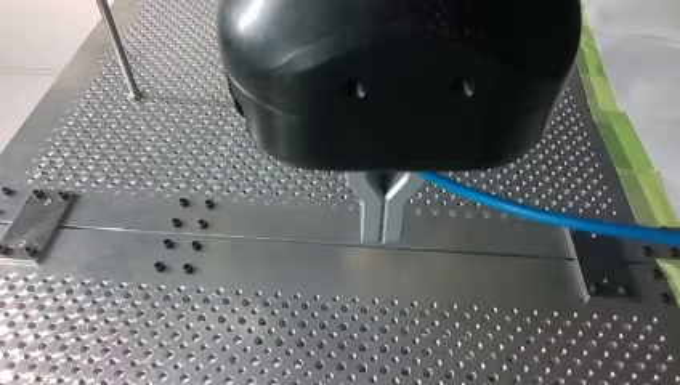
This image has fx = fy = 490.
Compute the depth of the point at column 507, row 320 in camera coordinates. About 0.488m
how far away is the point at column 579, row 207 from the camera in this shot About 0.585m
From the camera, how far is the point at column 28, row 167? About 0.608m
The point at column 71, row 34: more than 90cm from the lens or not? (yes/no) Yes
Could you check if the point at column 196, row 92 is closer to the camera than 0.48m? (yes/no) No
